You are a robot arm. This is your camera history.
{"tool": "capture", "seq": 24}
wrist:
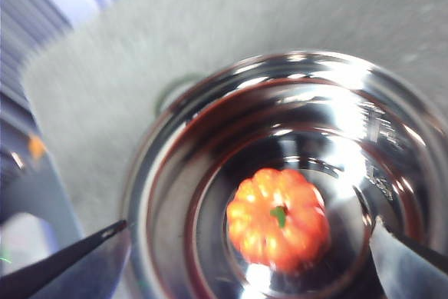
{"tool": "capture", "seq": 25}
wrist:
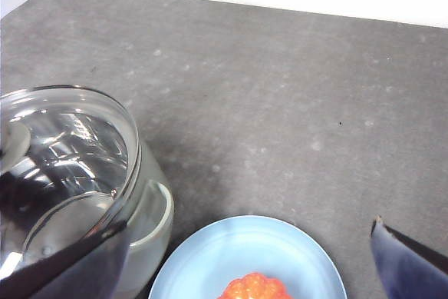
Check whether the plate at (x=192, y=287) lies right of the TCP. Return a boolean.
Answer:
false
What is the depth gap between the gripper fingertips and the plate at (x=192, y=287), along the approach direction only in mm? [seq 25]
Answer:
187
